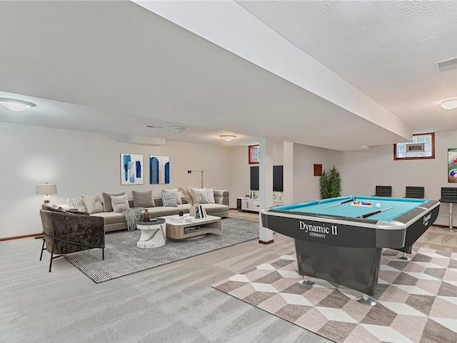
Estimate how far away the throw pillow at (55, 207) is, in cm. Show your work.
Edges: (41, 207), (66, 211)
Physical span: about 41.0 cm
Span in the image = sqrt((66 - 41)^2 + (211 - 207)^2) = 25 px
Focal length: about 260 px
Depth = focal length * physical span / span in the image = 260 * 41.0 / 25 = 426.4 cm
